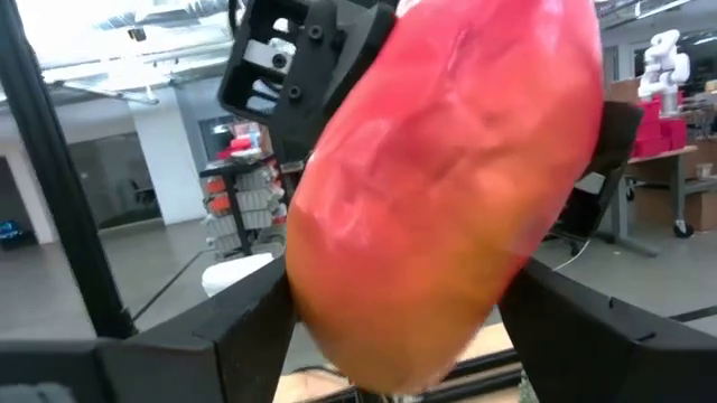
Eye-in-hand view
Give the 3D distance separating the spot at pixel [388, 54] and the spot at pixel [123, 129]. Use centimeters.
593.7 cm
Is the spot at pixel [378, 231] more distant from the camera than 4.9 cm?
yes
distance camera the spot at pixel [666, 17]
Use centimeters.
437.8 cm
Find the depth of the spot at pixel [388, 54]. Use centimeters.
7.6 cm
